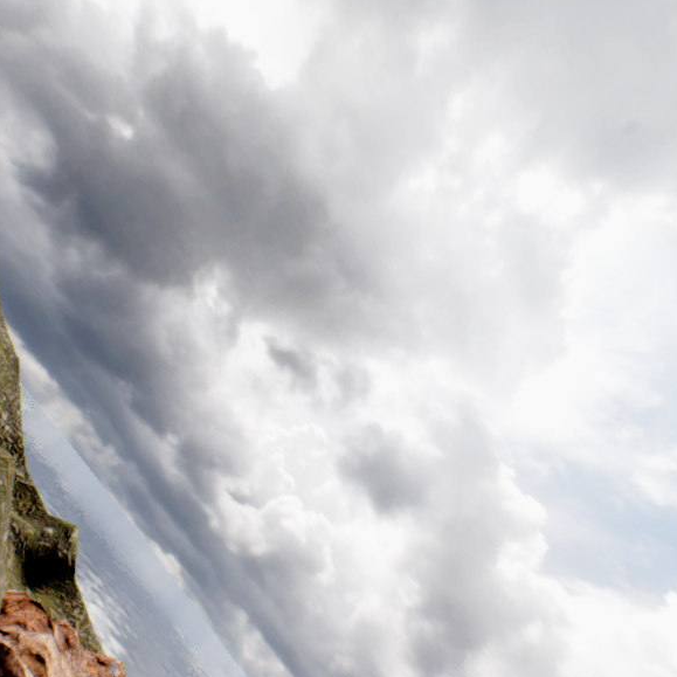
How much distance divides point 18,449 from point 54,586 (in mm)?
18899

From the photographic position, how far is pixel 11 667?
19890 millimetres

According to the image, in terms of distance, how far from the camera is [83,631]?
34718mm

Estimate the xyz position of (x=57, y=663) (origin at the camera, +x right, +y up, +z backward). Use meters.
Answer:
(-17.73, -20.31, -24.08)

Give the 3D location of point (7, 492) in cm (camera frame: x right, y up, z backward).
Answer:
(-2169, -996, -2450)

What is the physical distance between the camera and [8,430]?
4630cm

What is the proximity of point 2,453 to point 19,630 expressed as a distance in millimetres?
10526

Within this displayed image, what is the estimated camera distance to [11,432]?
46528 millimetres

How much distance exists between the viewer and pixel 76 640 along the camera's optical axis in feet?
89.6

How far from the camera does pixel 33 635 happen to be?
76.6 ft

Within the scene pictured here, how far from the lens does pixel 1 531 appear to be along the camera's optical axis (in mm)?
23885

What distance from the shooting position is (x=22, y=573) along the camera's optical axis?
33.6 m

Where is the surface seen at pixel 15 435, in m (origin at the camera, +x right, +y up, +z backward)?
(-40.76, -11.98, -46.93)

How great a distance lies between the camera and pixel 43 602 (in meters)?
33.8
